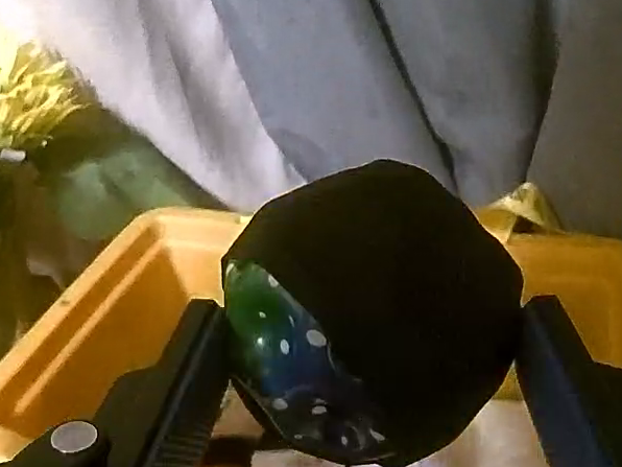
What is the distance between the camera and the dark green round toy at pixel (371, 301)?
Roughly 102 millimeters.
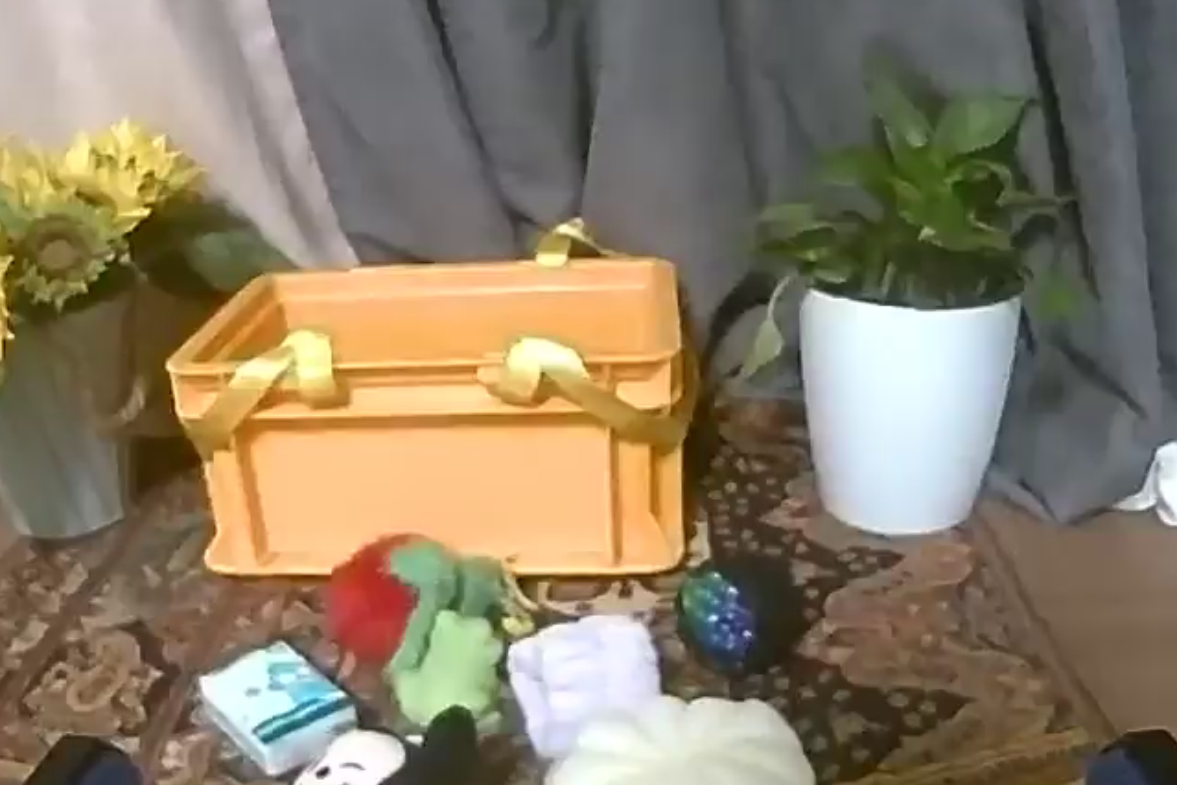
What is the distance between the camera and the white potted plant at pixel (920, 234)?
Roughly 615 millimeters.
